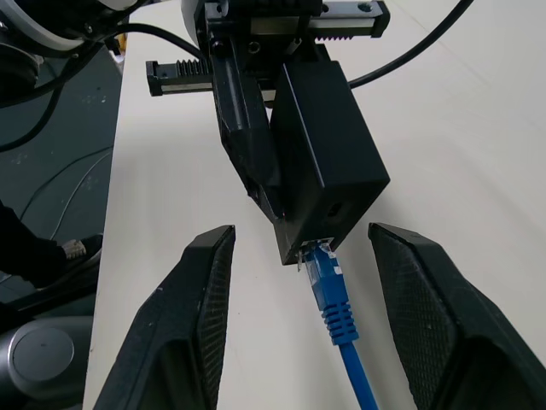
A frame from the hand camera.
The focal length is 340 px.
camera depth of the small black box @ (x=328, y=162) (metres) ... 0.089
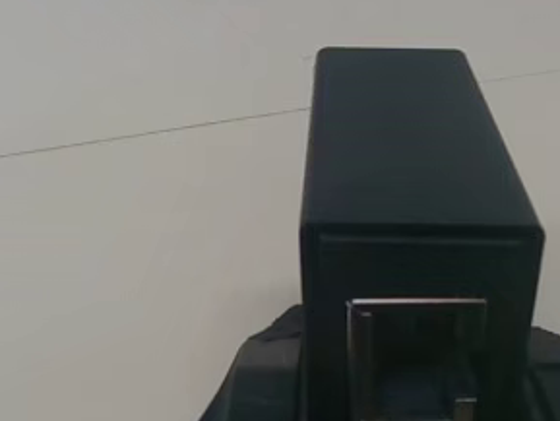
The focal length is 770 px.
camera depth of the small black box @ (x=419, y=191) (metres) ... 0.071
